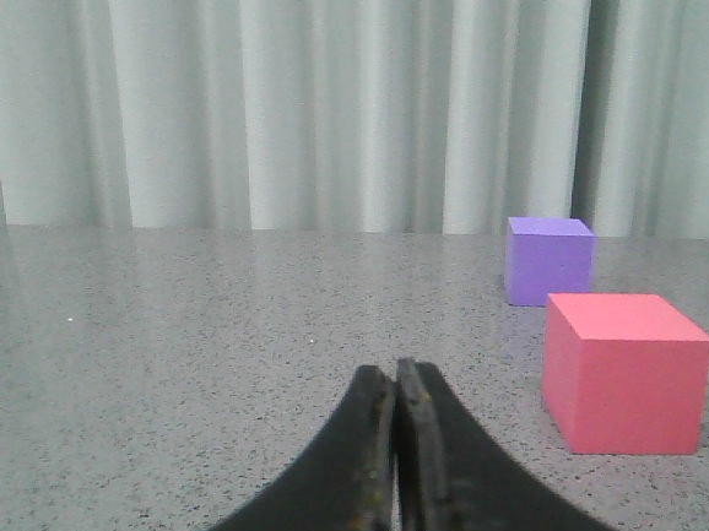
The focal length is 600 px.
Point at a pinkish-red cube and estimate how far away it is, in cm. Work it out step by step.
Pixel: (626, 373)
Opposite edges: (544, 372), (707, 376)
Size in pixels = √((707 − 544)² + (376 − 372)²) = 163 px
True size ≈ 8.0 cm
Depth = focal length × true size / size in pixels = 600 × 8.0 / 163 = 29.4 cm
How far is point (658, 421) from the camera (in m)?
0.286
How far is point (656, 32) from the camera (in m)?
0.652
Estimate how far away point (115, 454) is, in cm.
28.9
